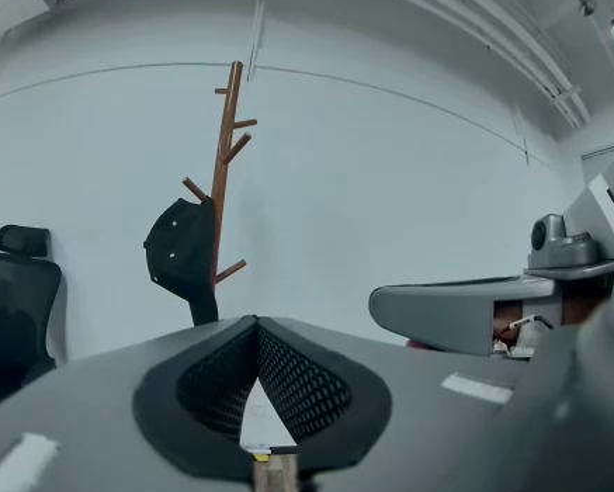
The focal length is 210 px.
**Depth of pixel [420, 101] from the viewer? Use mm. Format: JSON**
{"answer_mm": 1135}

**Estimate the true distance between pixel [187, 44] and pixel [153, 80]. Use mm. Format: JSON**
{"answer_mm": 322}

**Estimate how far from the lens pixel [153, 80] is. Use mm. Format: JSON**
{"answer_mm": 731}

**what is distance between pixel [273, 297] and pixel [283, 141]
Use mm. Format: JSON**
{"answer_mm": 724}

